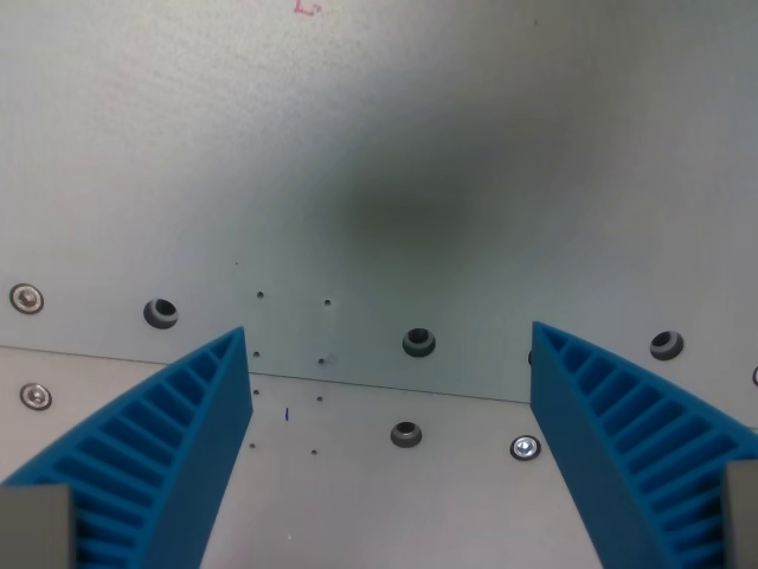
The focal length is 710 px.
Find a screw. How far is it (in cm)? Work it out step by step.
Pixel: (525, 447)
Endpoints: (511, 448), (540, 448)
Size in the image = 540 - 511 = 29 px
Actual size ≈ 1.4 cm
Distance = focal length * actual size / size in the image = 710 * 1.4 / 29 = 34.3 cm
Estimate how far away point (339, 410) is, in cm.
32.4
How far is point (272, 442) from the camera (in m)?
0.330
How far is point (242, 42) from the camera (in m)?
0.257
